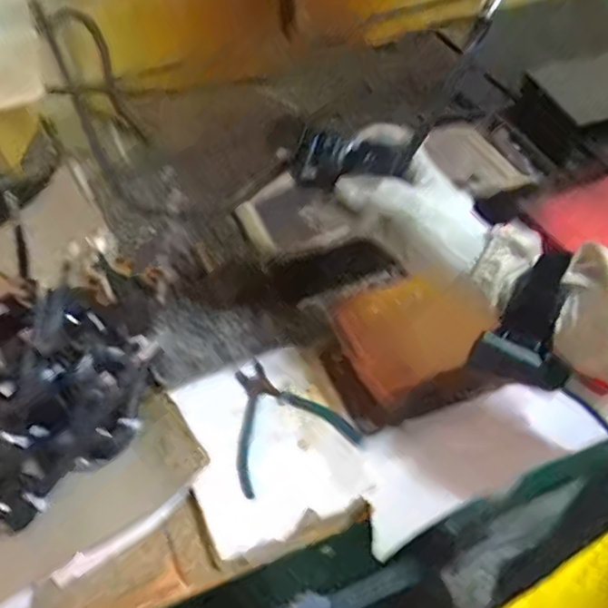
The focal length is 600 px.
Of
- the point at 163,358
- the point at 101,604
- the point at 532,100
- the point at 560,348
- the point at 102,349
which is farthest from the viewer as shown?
the point at 532,100

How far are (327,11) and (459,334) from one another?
1120mm

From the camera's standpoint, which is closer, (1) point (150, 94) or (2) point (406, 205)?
(2) point (406, 205)

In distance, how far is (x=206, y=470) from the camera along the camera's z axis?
592mm

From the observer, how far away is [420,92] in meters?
0.995

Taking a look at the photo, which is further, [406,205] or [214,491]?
[214,491]

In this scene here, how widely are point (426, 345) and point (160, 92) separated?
684 mm

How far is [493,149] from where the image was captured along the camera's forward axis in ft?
2.597

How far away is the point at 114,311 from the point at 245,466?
0.238 metres

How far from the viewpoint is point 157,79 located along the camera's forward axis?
1.008 meters

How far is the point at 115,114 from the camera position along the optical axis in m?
0.988

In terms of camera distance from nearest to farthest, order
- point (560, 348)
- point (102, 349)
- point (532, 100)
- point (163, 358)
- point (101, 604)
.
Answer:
point (560, 348), point (101, 604), point (102, 349), point (163, 358), point (532, 100)

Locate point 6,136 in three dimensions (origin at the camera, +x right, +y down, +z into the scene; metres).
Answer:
(-0.402, -0.226, 0.811)

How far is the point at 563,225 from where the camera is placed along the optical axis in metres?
0.645

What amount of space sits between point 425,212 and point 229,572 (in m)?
0.361

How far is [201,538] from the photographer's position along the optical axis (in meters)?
0.564

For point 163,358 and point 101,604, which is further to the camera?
point 163,358

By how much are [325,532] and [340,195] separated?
0.308 meters

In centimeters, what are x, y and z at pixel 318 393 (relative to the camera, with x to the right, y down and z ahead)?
(1.5, 9.6, 64.4)

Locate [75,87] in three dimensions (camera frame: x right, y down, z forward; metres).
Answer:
(-0.375, -0.356, 0.986)

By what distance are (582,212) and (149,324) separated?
19.10 inches

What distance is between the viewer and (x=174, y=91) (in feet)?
3.294

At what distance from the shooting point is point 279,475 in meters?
0.598
